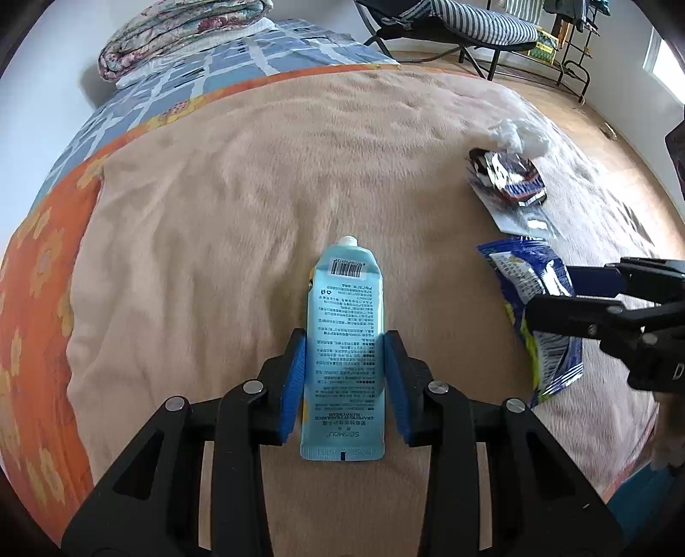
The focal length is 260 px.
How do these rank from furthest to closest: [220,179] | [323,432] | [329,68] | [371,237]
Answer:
1. [329,68]
2. [220,179]
3. [371,237]
4. [323,432]

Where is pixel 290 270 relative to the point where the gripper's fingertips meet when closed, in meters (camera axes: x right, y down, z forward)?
(-0.028, -0.035, 0.009)

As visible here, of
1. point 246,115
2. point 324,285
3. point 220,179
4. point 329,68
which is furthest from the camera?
point 329,68

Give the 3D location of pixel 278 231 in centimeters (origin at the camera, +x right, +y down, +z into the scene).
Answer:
(-3.8, -2.4, 15.1)

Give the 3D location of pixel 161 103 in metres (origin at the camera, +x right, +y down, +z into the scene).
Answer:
(-0.383, -0.354, 0.370)

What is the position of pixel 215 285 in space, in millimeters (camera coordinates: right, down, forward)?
(-71, 8, 134)

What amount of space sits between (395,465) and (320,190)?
0.532ft

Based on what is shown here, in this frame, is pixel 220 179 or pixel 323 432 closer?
pixel 323 432

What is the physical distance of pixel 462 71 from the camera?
1.14 metres

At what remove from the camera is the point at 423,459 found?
9.6cm

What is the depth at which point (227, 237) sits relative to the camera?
14.8 centimetres

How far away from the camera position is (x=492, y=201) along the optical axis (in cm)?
15.1

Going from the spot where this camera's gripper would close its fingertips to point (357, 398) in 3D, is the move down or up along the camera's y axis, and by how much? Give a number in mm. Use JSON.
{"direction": "down", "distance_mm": 19}

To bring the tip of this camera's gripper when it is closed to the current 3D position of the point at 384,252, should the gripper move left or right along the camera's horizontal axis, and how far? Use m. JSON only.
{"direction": "right", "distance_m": 0.023}

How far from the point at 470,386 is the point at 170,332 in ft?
0.53

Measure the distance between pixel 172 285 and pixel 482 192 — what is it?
0.21 m

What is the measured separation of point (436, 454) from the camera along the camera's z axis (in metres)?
0.05

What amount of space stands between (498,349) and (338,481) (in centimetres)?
10.5

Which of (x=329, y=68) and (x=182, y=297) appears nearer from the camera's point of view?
(x=182, y=297)

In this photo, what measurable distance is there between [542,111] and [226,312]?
177.1 cm

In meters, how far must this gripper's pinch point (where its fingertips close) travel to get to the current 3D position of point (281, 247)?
0.06

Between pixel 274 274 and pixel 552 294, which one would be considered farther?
pixel 274 274

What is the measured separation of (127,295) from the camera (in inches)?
5.08

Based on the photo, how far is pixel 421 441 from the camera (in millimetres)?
63

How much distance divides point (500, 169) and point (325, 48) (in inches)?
21.96

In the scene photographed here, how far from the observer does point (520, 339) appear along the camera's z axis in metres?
0.12

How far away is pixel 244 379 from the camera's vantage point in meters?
0.11
